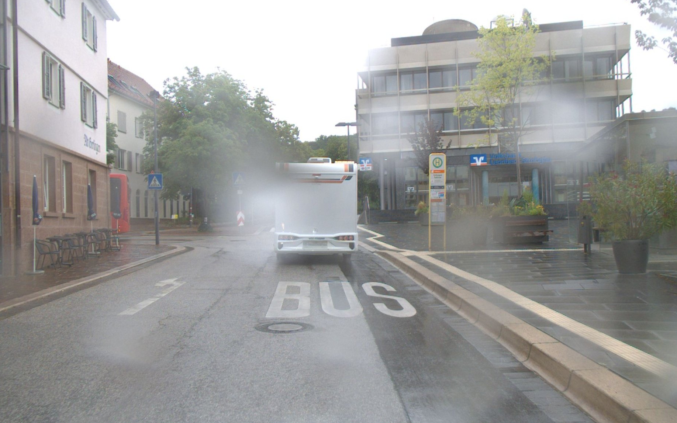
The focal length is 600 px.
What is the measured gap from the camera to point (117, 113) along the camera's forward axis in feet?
162

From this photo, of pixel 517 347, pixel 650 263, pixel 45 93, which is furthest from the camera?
pixel 45 93

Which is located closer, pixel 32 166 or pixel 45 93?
pixel 32 166

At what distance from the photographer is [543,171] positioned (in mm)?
45713

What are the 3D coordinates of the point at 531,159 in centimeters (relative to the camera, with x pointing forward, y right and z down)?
(4502, 1460, -373)

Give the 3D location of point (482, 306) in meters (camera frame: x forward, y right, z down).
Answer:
(8.27, 2.00, 1.25)

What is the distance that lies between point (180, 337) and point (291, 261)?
27.7 feet

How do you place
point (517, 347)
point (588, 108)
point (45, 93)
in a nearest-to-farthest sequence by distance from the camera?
1. point (517, 347)
2. point (45, 93)
3. point (588, 108)

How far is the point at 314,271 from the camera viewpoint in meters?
15.5

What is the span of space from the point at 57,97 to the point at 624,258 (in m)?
15.4

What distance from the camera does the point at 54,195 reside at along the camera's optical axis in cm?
1663

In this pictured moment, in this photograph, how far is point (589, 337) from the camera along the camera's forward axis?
20.7 feet

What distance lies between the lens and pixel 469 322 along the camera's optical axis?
820 centimetres

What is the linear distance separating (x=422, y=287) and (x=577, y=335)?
5.56m

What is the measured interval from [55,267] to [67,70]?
240 inches

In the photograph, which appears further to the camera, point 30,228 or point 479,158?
point 479,158

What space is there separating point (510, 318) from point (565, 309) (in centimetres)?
94

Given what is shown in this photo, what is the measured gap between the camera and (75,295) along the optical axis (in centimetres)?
1041

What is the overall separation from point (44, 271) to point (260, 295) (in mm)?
6705

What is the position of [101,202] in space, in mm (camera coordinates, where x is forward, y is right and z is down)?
(21052, -8379, -305)

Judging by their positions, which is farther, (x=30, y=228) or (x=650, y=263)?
(x=30, y=228)

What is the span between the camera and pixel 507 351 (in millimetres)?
6912

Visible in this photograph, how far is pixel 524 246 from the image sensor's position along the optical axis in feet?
63.8
